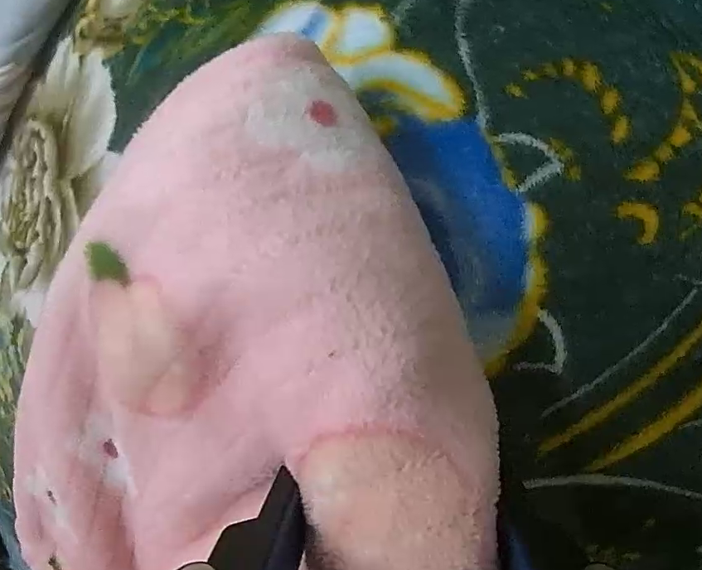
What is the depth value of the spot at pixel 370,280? 4.3 inches
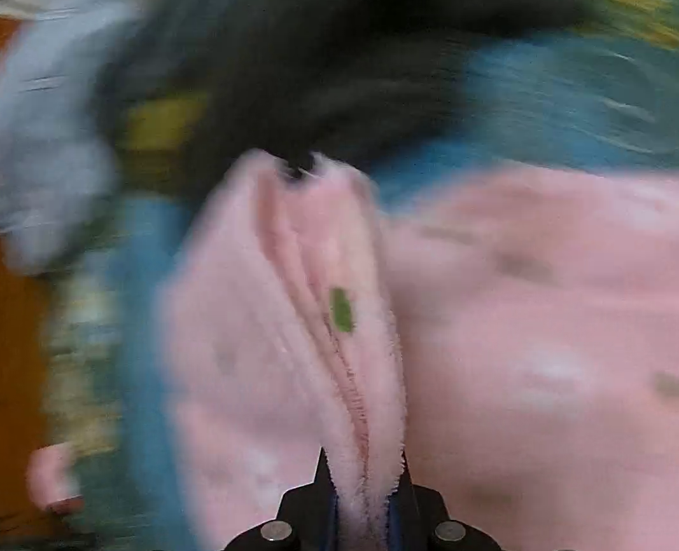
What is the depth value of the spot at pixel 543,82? 9.3 inches
